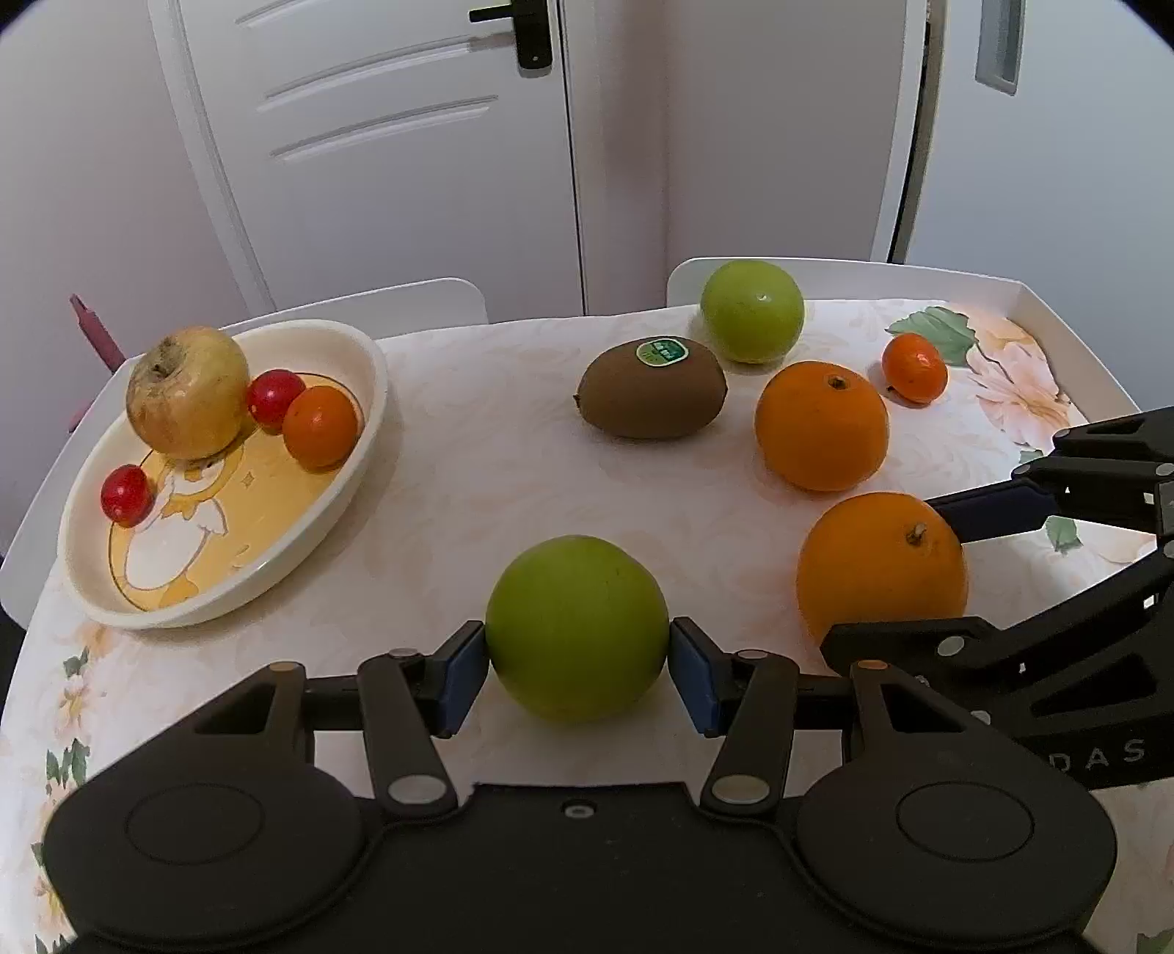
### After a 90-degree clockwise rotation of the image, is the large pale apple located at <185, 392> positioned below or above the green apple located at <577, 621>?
Above

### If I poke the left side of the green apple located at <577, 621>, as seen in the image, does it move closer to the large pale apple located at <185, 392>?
No

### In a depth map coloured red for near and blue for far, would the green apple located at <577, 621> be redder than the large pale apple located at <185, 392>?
Yes

